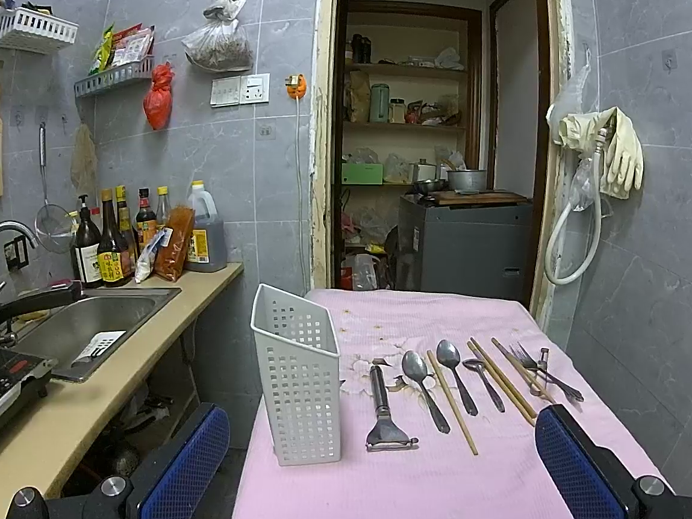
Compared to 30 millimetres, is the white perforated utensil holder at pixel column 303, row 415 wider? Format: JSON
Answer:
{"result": true}
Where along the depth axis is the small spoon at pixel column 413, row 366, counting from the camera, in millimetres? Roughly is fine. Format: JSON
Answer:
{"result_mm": 544}
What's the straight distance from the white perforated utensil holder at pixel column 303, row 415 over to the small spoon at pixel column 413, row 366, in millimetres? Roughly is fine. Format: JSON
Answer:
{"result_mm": 236}
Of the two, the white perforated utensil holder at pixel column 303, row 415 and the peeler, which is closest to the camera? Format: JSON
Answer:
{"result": "white perforated utensil holder"}
